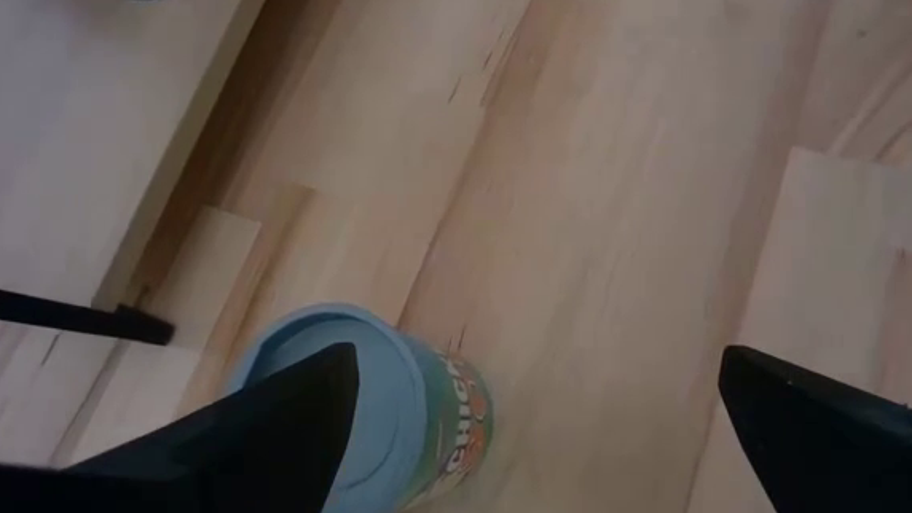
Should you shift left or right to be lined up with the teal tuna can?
Left
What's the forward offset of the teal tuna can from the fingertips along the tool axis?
0.02 m
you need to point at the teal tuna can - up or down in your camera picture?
Down
